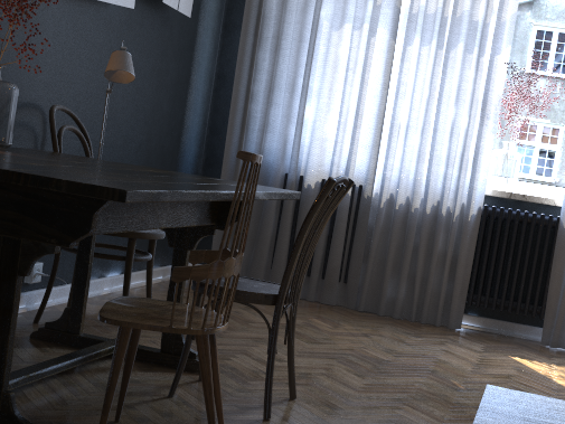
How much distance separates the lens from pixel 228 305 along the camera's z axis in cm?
269

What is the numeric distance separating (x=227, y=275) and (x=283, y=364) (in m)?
1.53

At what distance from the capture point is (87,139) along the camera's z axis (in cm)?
446

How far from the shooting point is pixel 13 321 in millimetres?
2559

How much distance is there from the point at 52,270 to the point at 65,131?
2.35ft

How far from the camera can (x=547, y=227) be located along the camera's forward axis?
5621 mm

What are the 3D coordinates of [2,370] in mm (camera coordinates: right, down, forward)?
(-722, 410, 2557)

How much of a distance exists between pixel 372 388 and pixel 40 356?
50.1 inches

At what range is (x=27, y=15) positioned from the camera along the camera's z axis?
11.7 feet

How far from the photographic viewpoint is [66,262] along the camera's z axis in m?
4.76

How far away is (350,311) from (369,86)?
1334mm

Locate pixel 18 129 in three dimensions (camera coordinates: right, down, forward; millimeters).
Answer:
(-1099, -344, 4159)

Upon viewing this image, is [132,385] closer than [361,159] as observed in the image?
Yes

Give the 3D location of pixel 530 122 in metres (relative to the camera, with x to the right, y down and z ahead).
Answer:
(1.50, -0.54, 5.99)

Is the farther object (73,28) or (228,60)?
(228,60)

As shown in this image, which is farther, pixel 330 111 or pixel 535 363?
pixel 330 111

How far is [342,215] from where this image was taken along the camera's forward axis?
588 centimetres

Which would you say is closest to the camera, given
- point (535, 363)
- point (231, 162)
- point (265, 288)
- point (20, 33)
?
point (265, 288)

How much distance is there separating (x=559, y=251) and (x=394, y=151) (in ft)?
3.61

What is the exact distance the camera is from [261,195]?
3.30 meters

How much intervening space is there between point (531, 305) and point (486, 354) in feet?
2.50

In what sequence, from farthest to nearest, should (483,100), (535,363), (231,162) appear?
1. (231,162)
2. (483,100)
3. (535,363)

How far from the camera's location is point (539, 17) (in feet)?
19.6
